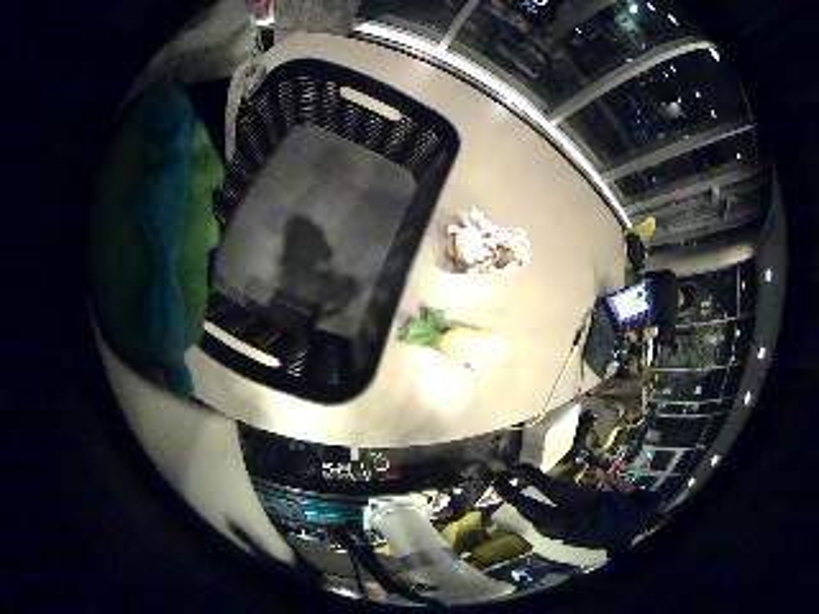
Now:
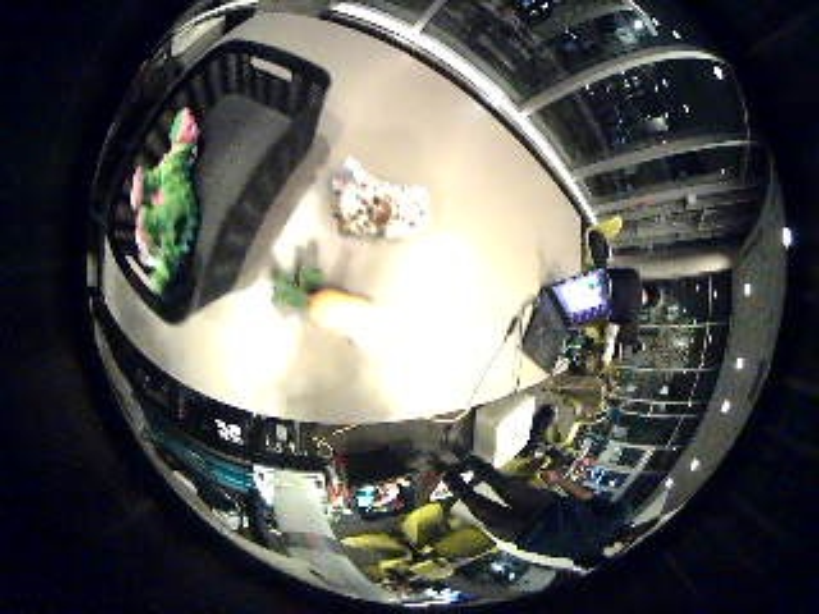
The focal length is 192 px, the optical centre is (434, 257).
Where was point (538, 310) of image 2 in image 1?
[595, 321]
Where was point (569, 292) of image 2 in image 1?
[620, 302]
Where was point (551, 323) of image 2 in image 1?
[604, 331]
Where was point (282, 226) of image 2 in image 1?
[407, 273]
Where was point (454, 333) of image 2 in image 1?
[539, 350]
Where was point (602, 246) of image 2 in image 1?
[639, 248]
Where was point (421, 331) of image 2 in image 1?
[517, 351]
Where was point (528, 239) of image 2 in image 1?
[585, 256]
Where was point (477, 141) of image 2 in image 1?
[540, 171]
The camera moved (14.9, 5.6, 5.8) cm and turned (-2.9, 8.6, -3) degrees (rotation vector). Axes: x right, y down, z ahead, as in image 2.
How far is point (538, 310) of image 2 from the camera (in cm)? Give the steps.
Same point in image 1: (595, 321)
Lens distortion: too large to triangulate
Estimated depth ≈ 62.2 cm
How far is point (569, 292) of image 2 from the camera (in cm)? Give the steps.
Same point in image 1: (620, 302)
Lens distortion: too large to triangulate
Estimated depth ≈ 63.5 cm
